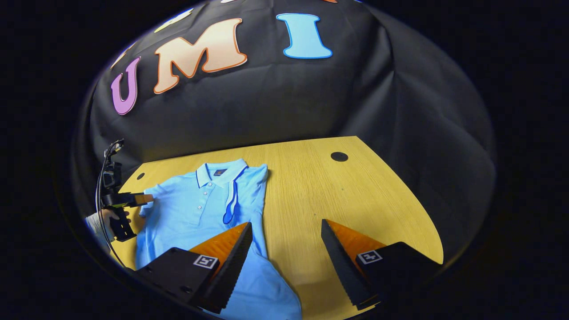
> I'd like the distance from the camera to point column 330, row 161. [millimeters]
Approx. 395 mm.
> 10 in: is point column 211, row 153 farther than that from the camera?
Yes.
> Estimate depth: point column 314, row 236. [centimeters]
Approx. 21.5 cm.
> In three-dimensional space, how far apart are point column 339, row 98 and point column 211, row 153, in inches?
Approx. 21.0 in.
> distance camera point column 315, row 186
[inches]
Approx. 12.6 in.
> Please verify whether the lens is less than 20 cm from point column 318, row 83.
No.
